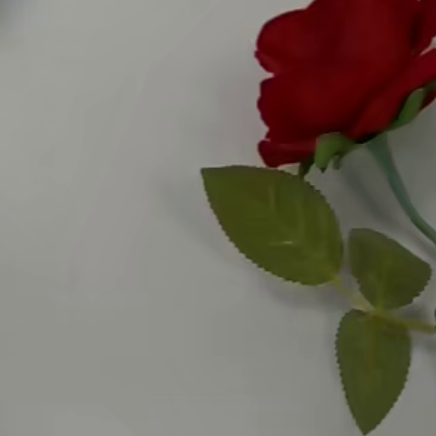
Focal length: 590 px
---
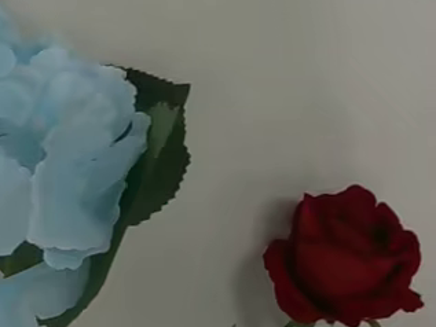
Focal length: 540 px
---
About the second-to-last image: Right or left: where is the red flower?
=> Right
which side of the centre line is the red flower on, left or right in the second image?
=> Right
